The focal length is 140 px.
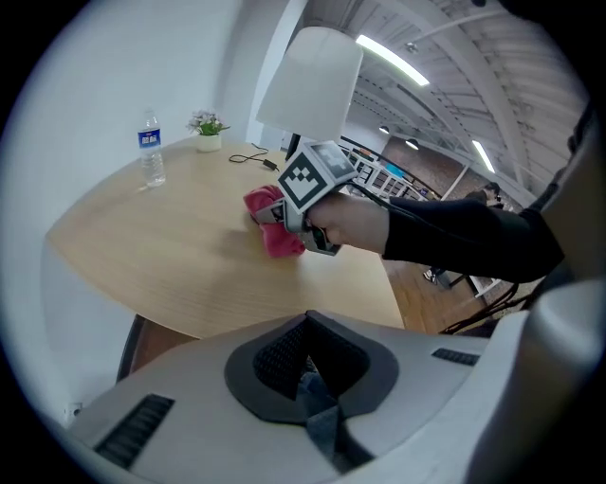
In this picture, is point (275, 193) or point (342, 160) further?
point (275, 193)

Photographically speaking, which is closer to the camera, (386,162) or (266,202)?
(266,202)

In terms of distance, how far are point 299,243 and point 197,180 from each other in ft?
1.291

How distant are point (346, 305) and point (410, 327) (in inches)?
61.75

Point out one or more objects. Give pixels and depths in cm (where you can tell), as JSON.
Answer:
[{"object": "small potted plant", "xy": [209, 130], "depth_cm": 47.3}, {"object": "shade", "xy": [313, 80]}]

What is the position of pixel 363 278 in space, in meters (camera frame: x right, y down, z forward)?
(0.140, 0.086, 0.311)

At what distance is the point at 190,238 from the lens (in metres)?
0.242

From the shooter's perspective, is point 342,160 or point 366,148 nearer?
point 342,160

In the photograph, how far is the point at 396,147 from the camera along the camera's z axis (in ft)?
14.736

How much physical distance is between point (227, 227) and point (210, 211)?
7.3cm

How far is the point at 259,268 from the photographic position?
25.2 cm

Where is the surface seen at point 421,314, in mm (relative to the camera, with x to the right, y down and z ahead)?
(1399, 874, 1294)

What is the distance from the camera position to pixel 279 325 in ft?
0.291

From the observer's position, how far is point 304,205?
178 millimetres

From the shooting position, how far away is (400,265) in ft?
6.002

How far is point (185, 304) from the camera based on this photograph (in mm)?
167

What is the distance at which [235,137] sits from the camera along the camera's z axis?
1.012 m

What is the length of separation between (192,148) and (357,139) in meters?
6.255
